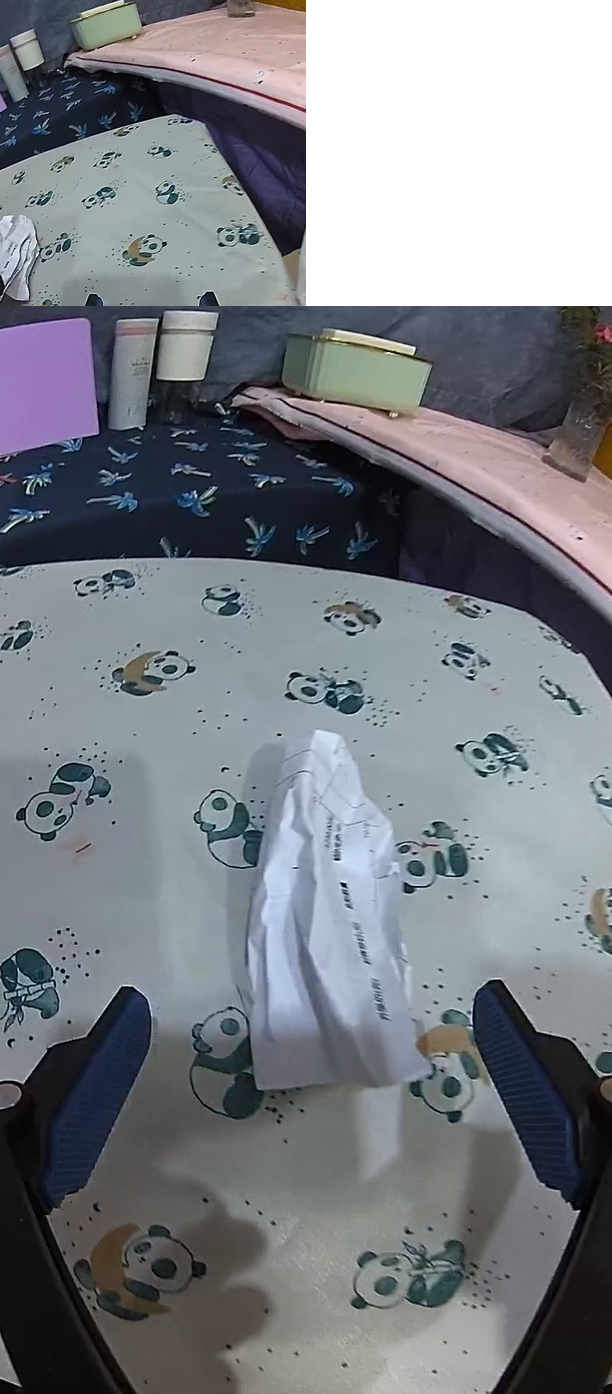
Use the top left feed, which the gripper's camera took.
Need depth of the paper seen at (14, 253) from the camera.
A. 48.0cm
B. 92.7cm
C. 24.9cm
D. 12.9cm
C
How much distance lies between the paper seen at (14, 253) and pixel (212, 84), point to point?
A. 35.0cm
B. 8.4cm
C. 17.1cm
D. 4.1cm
A
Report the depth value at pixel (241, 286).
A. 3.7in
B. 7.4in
B
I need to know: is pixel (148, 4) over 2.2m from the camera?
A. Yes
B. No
B
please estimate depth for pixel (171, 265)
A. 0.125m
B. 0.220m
B
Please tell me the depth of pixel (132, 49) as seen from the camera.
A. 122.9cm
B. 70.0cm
B
